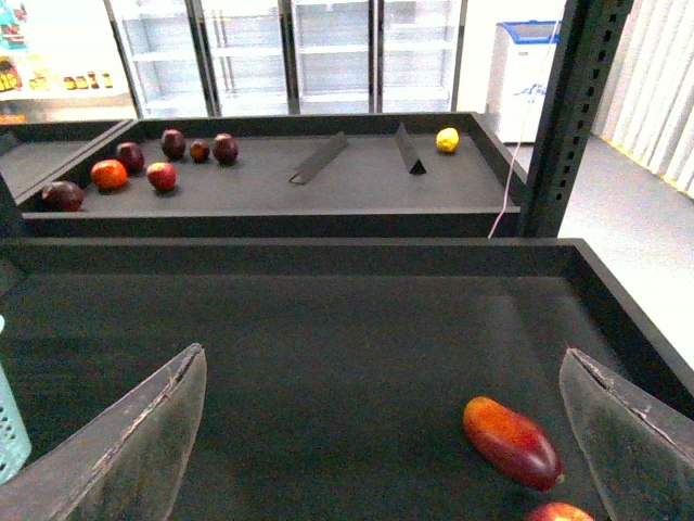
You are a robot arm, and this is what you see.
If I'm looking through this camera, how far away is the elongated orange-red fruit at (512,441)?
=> Around 47.3 centimetres.
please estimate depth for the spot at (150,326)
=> Around 71.6 centimetres.
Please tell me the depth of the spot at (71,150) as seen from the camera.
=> Around 141.9 centimetres.
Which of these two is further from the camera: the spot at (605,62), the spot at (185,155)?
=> The spot at (185,155).
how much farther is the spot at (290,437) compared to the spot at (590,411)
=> Around 44.8 centimetres.
